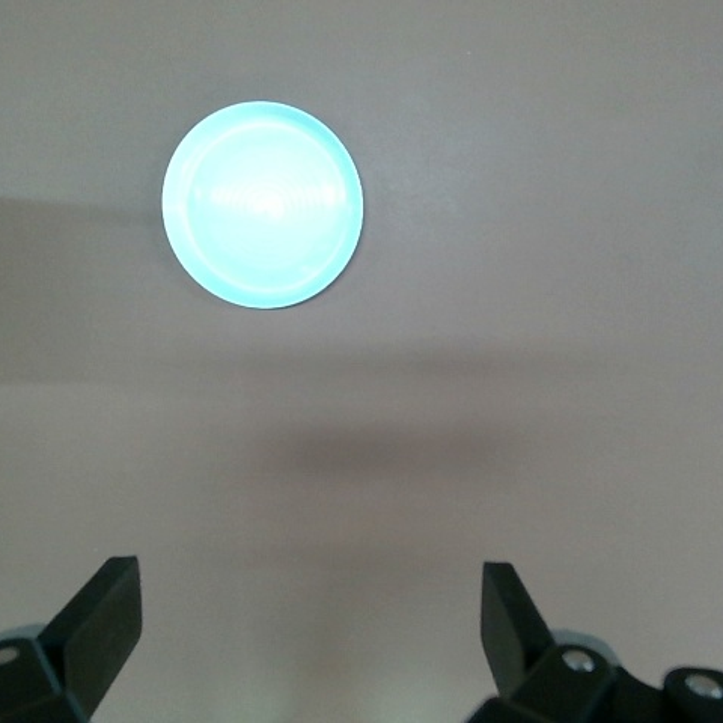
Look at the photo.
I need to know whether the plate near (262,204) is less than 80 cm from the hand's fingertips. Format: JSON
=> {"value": true}
